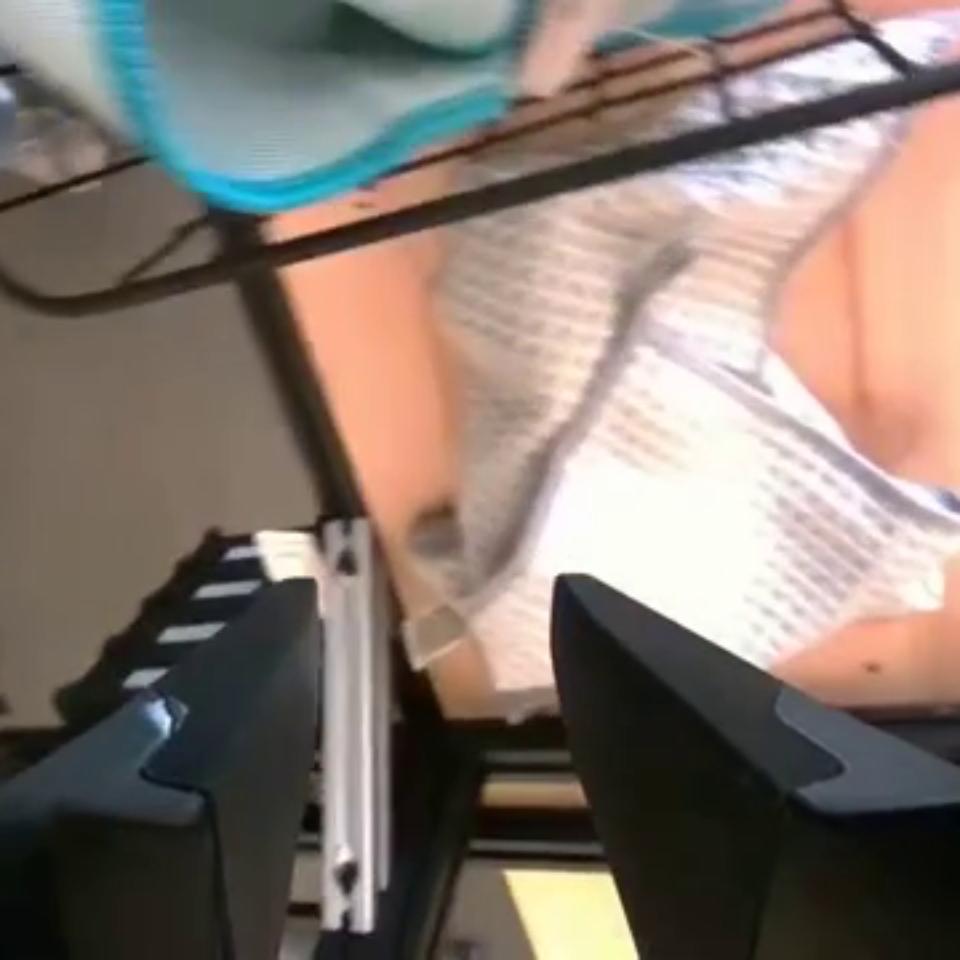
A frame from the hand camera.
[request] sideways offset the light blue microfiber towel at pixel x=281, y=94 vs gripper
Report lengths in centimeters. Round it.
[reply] 3 cm left or so.
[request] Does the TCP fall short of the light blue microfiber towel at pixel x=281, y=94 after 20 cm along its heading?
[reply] no
